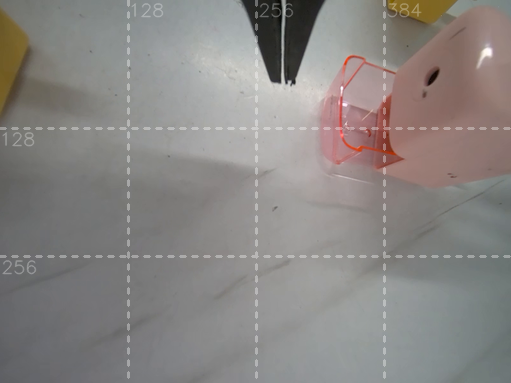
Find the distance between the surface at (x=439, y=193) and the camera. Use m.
About 0.152 m.
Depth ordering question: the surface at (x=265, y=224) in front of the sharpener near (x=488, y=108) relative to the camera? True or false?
False.
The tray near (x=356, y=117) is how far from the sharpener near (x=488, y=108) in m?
About 0.082 m.
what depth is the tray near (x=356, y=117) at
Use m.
About 0.152 m.
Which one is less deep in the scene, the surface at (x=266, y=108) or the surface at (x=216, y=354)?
The surface at (x=216, y=354).
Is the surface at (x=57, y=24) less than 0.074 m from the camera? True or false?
False.
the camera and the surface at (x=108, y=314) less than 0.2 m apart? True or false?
True.
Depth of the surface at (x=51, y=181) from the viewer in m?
About 0.120 m.
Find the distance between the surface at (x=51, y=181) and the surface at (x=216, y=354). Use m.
About 0.117 m.
